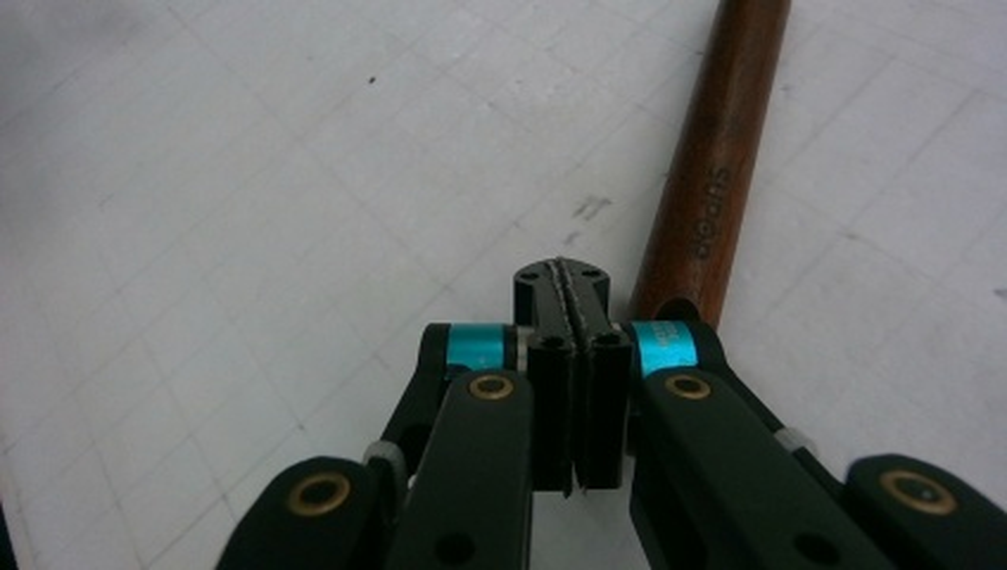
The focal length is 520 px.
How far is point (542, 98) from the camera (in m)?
0.149
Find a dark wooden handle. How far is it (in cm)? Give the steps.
Location: (682, 279)
Edge pixels: (678, 151), (752, 168)
Apparent size = sqrt((752 - 678)^2 + (168 - 151)^2) = 76 px
True size ≈ 1.7 cm
Depth = focal length * true size / apparent size = 520 * 1.7 / 76 = 11.6 cm
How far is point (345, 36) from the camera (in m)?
0.182
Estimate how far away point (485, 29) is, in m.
0.166
